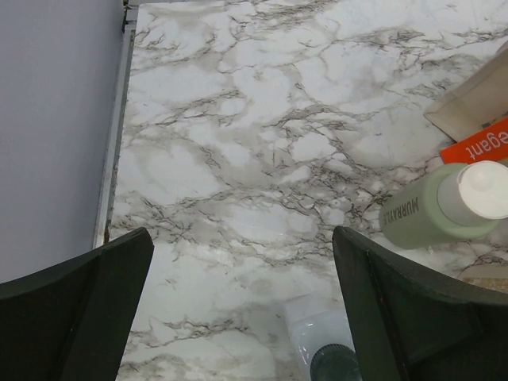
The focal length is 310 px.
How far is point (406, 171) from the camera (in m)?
0.405
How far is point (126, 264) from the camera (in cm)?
11.9
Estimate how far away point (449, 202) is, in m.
0.251
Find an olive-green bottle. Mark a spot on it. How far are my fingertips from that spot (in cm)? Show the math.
Where the fingertips would meet: at (241, 233), depth ~ 14.9 cm
Olive-green bottle: at (457, 202), depth ~ 24.2 cm
Forward = object depth - fingertip depth = 24.2 - 14.9 = 9.3 cm
Right of the fingertips ~ 16.5 cm
Down from the fingertips ~ -1.2 cm
Total distance = sqrt(forward**2 + right**2 + down**2) = sqrt(9.3**2 + 16.5**2 + (-1.2)**2) = 19.0 cm
